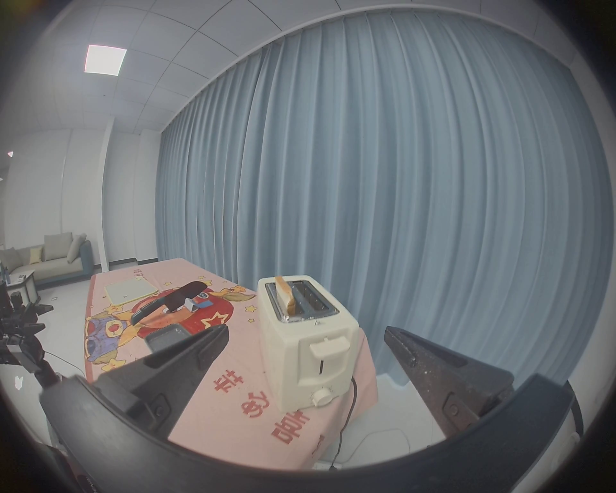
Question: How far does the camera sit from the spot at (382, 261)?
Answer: approx. 33.8 in

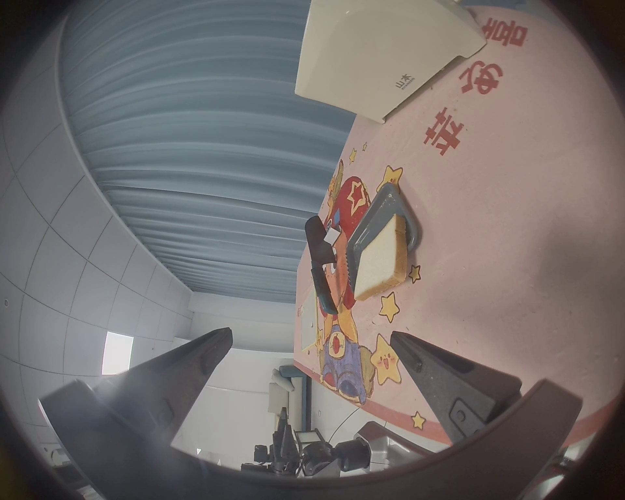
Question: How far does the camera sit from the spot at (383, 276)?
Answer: approx. 6.5 in

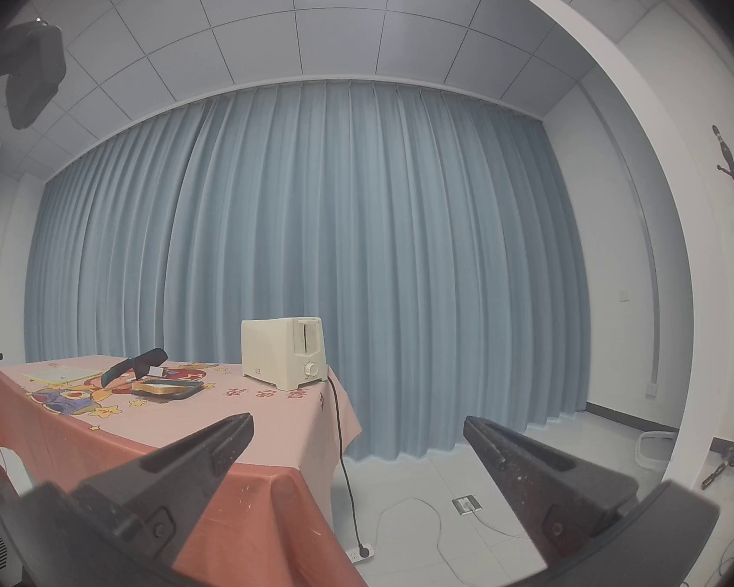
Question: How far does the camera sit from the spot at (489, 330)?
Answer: approx. 52.5 in

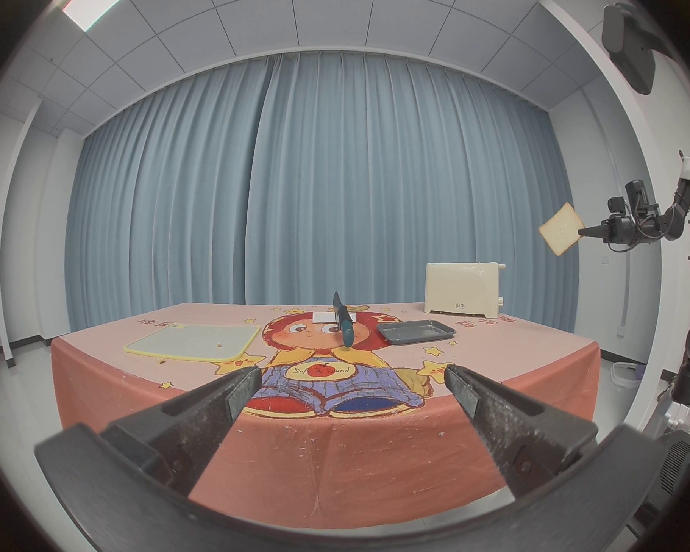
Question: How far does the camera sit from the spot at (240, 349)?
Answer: approx. 12.7 in

